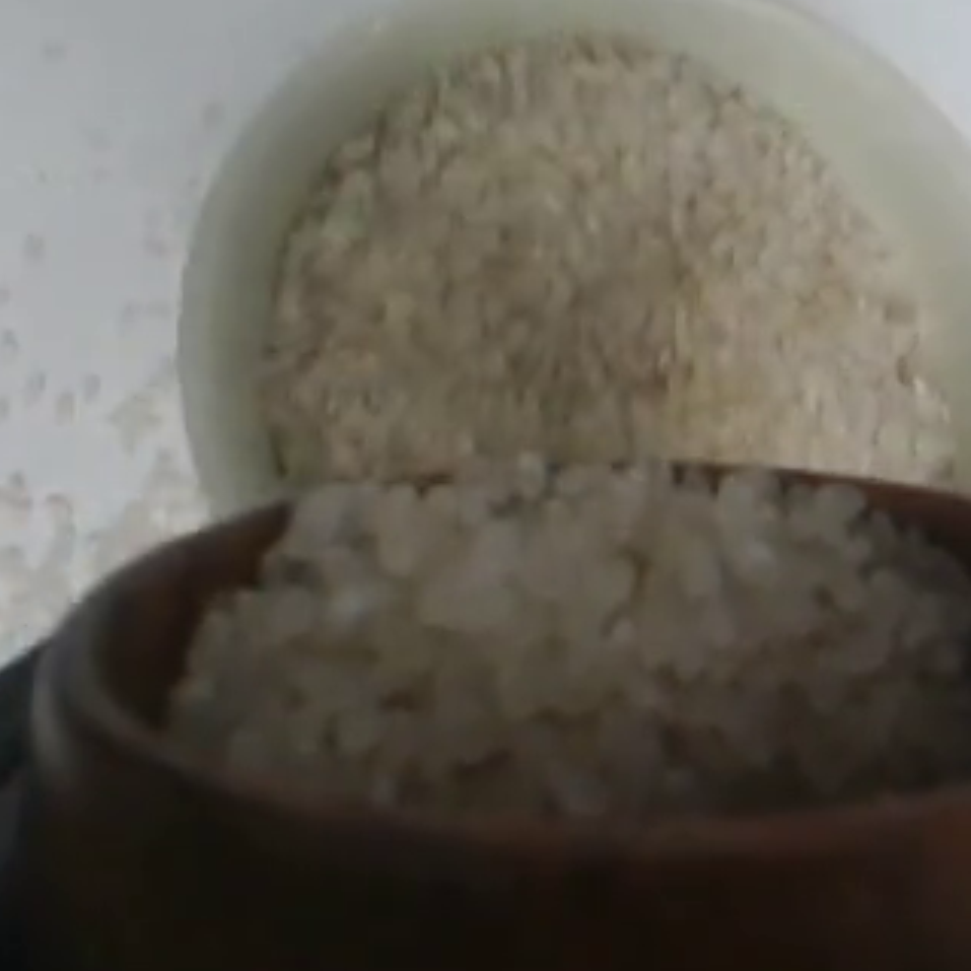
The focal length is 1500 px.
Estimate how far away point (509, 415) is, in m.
0.214
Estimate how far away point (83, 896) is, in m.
0.076
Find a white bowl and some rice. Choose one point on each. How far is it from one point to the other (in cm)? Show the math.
White bowl: at (899, 156), depth ≈ 23.8 cm
Rice: at (573, 257), depth ≈ 22.4 cm
Difference across the image ≈ 5.4 cm
Depth difference = 23.8 - 22.4 = 1.4 cm
Total distance = √(difference across the image² + depth difference²) = √(5.4² + 1.4²) = 5.6 cm
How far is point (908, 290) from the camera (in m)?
0.239
